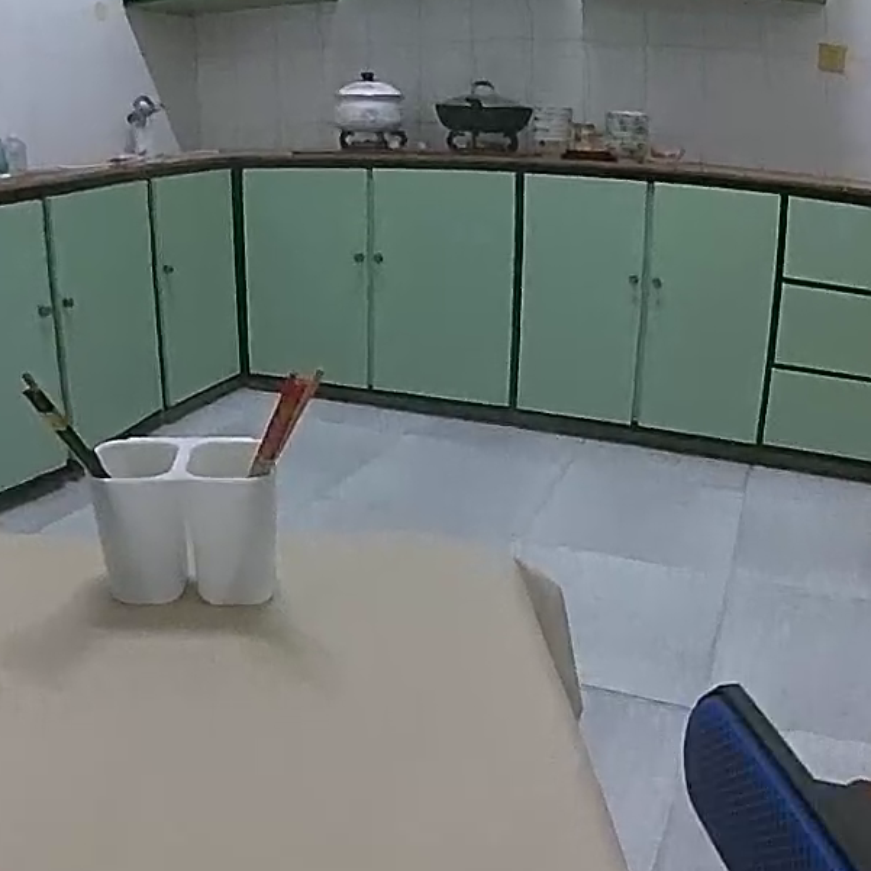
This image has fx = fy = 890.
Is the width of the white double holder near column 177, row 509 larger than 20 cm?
Nope
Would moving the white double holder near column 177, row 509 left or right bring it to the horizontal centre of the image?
right
